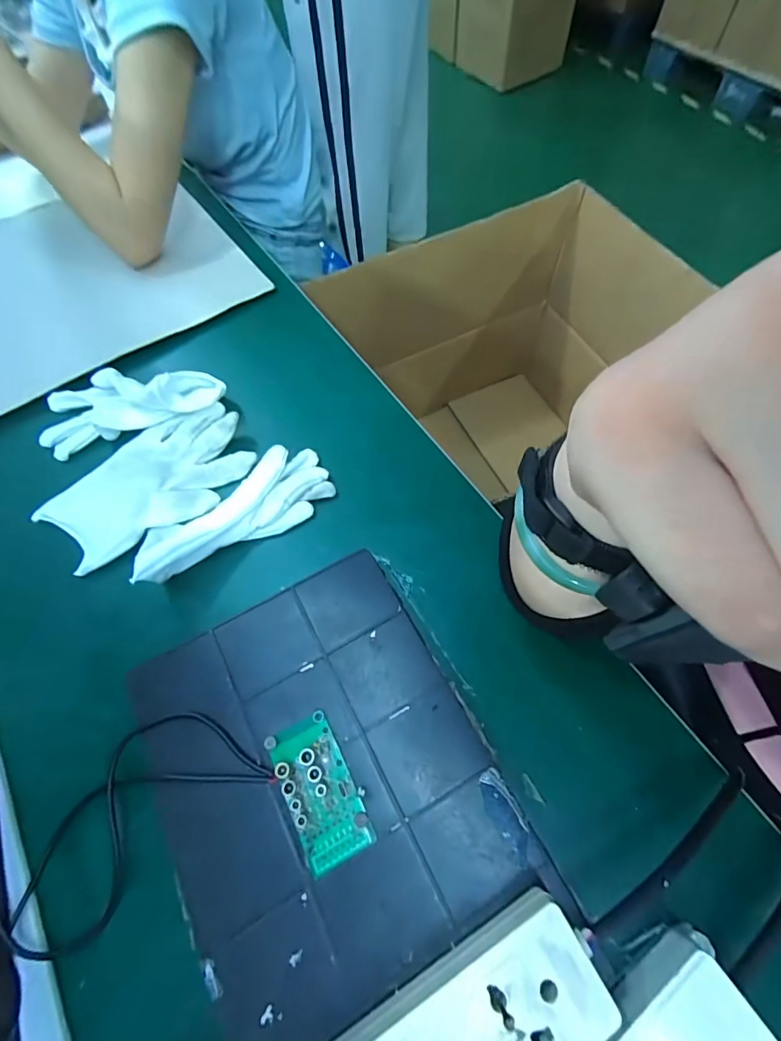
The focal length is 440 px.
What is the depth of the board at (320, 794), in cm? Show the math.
Edge pixels: (294, 725), (344, 862)
True span ≈ 8.7 cm
Span in pixels = √((344 - 294)² + (862 - 725)²) = 146 px
Distance from the camera = focal length · true span / span in pixels = 440 · 8.7 / 146 = 26.2 cm
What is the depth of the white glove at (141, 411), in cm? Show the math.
Edge pixels: (40, 445), (220, 380)
True span ≈ 17.9 cm
Span in pixels = √((220 - 40)² + (445 - 380)²) = 191 px
Distance from the camera = focal length · true span / span in pixels = 440 · 17.9 / 191 = 41.2 cm
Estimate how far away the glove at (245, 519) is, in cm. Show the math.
Edge pixels: (132, 583), (317, 455)
True span ≈ 18.3 cm
Span in pixels = √((317 - 132)² + (583 - 455)²) = 225 px
Distance from the camera = focal length · true span / span in pixels = 440 · 18.3 / 225 = 35.8 cm
